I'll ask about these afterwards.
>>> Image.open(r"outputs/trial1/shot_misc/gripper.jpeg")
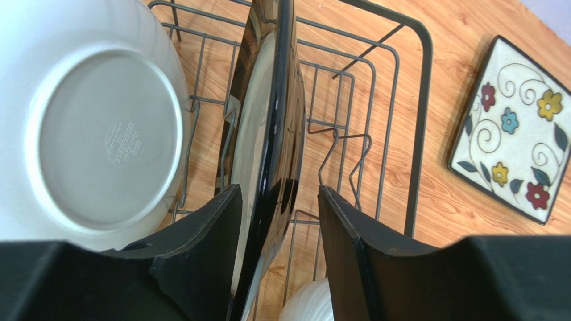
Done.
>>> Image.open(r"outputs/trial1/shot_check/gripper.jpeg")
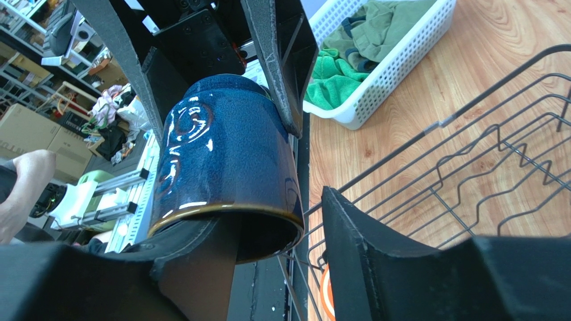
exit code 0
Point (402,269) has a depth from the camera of 48 millimetres.
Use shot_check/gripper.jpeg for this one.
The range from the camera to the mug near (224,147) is 110 millimetres.
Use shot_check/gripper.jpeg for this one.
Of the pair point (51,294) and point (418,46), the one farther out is point (418,46).
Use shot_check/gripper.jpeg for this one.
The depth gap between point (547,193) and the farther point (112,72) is 3486 millimetres.
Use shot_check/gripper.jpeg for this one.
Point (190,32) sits 180 millimetres from the camera.
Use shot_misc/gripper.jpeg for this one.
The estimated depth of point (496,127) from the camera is 410 millimetres.
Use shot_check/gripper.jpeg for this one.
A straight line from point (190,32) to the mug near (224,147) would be 108 millimetres long.
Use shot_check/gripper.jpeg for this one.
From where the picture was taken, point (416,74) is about 531 millimetres away.
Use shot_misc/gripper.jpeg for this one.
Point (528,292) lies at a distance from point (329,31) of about 355 millimetres.
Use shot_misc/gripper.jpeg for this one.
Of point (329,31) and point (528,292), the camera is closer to point (528,292).
